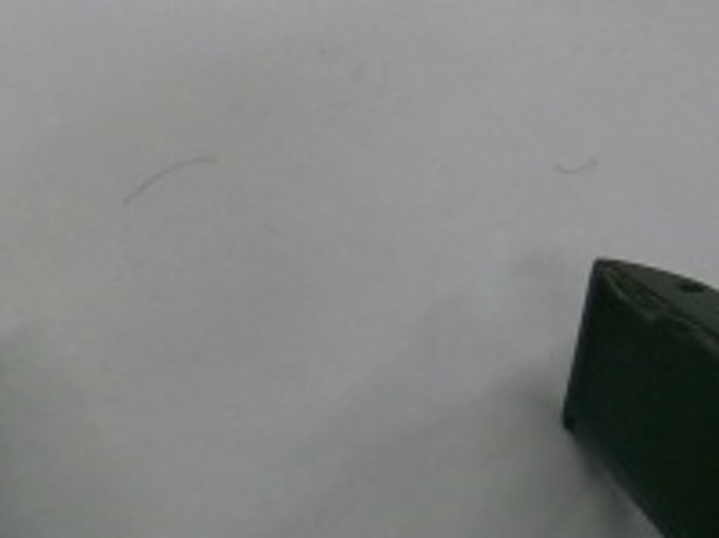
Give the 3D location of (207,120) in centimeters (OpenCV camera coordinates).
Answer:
(-2.4, -2.3, 12.3)

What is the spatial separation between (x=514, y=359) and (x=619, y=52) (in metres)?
0.06

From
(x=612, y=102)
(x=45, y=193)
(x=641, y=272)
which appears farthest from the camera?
(x=612, y=102)

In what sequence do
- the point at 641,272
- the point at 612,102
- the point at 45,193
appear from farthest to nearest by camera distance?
the point at 612,102, the point at 45,193, the point at 641,272

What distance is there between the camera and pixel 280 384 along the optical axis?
104 mm

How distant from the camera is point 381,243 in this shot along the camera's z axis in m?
0.12

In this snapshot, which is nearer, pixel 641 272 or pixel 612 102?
pixel 641 272

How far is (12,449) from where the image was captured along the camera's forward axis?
9.3 centimetres

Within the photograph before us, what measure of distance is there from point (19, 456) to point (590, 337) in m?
0.07

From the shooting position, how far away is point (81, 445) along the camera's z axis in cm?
9.5

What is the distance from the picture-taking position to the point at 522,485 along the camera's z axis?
0.10 m

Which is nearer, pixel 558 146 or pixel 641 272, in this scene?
pixel 641 272

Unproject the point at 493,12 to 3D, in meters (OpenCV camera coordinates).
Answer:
(0.022, -0.044, 0.144)

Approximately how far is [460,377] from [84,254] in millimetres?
55

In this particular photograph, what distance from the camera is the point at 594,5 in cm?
14.8

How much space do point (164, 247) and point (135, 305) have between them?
0.01 meters

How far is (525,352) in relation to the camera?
11.3 cm

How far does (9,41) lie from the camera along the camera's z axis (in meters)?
0.12

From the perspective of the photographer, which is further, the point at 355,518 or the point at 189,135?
the point at 189,135

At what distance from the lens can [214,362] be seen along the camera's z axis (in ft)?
0.34

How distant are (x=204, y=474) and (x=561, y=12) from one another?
0.331 feet

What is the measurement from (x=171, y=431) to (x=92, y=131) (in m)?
0.05

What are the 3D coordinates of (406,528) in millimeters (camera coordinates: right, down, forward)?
(6, 32, 98)
